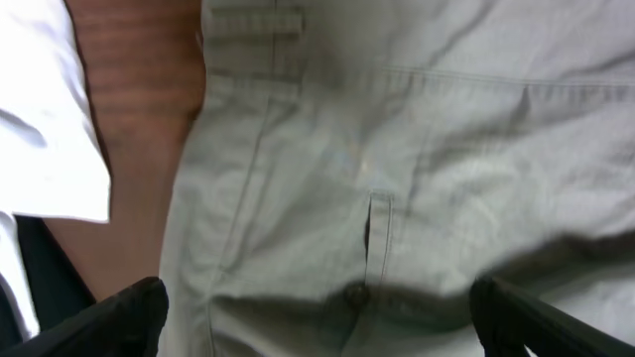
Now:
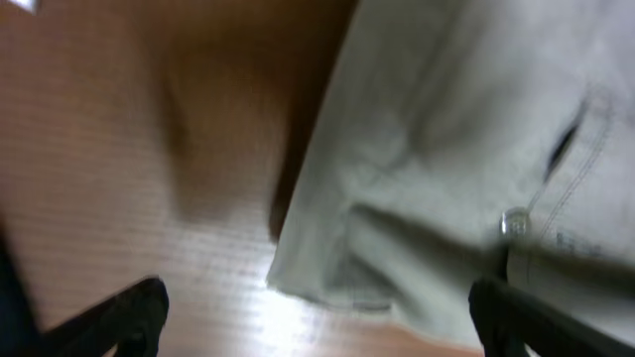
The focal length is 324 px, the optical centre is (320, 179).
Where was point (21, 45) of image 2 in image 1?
[112, 243]
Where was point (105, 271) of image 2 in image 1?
out of view
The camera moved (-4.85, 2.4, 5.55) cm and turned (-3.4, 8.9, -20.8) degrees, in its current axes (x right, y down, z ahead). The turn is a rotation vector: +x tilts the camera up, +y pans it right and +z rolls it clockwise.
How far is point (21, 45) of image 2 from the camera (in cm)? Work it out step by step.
Same point in image 1: (112, 243)
Lens distortion: small
Corrected for the turn = (112, 243) rotated by (3.4, -8.9, 20.8) degrees = (27, 133)
Shift in y = 133 - 45 = 88 px
Pixels from centre = 133 - 179 = -46 px
Depth = (focal length * move down - pixels from centre * move ahead) / shift = (324 * 2.4 - (-46) * 5.55) / 88 = (777.6 - (-255.3)) / 88 = 1032.9 / 88 = 11.7 cm
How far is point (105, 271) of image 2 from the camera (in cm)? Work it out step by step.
Same point in image 1: out of view, so can't triangulate
Depth by eye ~ 13.9 cm
